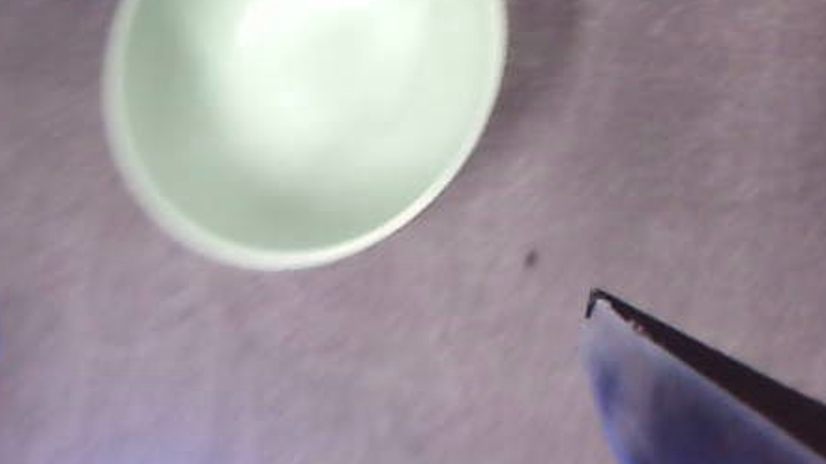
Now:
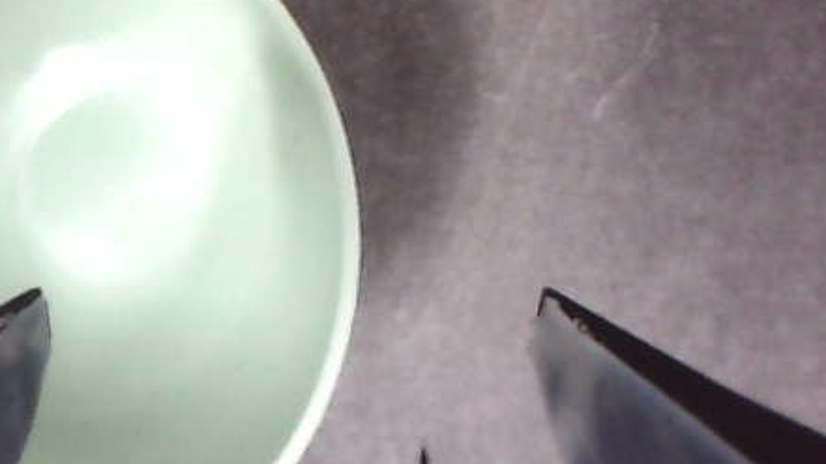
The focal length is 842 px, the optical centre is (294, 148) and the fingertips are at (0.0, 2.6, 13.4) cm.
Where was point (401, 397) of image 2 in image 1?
[517, 215]
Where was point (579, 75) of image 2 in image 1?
[644, 8]
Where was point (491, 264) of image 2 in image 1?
[584, 126]
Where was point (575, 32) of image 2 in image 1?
out of view
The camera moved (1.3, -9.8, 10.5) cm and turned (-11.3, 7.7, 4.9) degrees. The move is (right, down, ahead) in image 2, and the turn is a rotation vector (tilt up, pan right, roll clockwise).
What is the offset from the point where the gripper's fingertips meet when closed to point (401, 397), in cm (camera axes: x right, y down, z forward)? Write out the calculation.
In image 1: (517, 215)
Lens distortion: small
Corrected for the turn = (517, 215) rotated by (11.3, -7.7, -4.9) degrees = (398, 35)
Parallax in y = 35 - 397 = -362 px
Pixels from centre = 35 - 148 = -113 px
Depth = (focal length * move down - pixels from centre * move ahead) / parallax = (842 * (-9.8) - (-113) * 10.5) / (-362) = (-8251.6 - (-1186.5)) / (-362) = -7065.1 / (-362) = 19.5 cm
Right of the camera = (x - centre x) * depth / focal length = (401 - 294) * 19.5 / 842 = 2.5 cm
Down from the camera = (y - centre y) * depth / focal length = (397 - 148) * 19.5 / 842 = 5.8 cm
From the fingertips = (right, down, depth) - fingertips = (2.5, 5.8, 19.5) - (0.0, 2.6, 13.4) = (2.5, 3.2, 6.1) cm
If I closed now, would that point be between the fingertips? no
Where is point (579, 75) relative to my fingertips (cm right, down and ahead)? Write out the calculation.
In image 1: (644, 8)
Lens distortion: small
Corrected for the turn = (644, 8) rotated by (11.3, -7.7, -4.9) degrees = (513, -186)
Parallax in y = -186 - 75 = -261 px
Pixels from centre = -186 - 148 = -334 px
Depth = (focal length * move down - pixels from centre * move ahead) / parallax = (842 * (-9.8) - (-334) * 10.5) / (-261) = (-8251.6 - (-3507)) / (-261) = -4744.6 / (-261) = 18.2 cm
Right of the camera = (x - centre x) * depth / focal length = (579 - 294) * 18.2 / 842 = 6.2 cm
Down from the camera = (y - centre y) * depth / focal length = (75 - 148) * 18.2 / 842 = -1.6 cm
From the fingertips = (right, down, depth) - fingertips = (6.2, -1.6, 18.2) - (0.0, 2.6, 13.4) = (6.2, -4.2, 4.8) cm
If I closed now, would that point be between the fingertips? no
